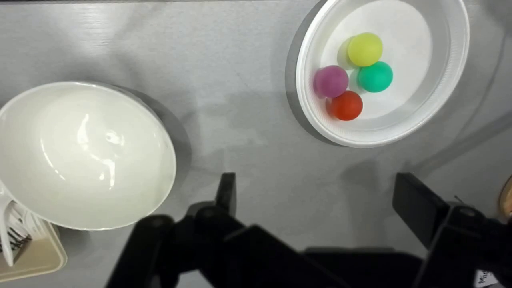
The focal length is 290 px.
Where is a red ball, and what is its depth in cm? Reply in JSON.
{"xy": [347, 103], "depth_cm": 36.9}
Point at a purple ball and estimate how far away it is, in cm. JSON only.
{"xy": [331, 77], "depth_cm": 35.0}
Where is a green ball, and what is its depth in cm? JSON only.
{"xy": [376, 74], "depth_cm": 36.0}
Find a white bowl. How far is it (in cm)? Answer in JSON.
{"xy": [420, 27], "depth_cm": 37.1}
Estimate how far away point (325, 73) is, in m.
0.356
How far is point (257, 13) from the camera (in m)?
0.341
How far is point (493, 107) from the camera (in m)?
0.447
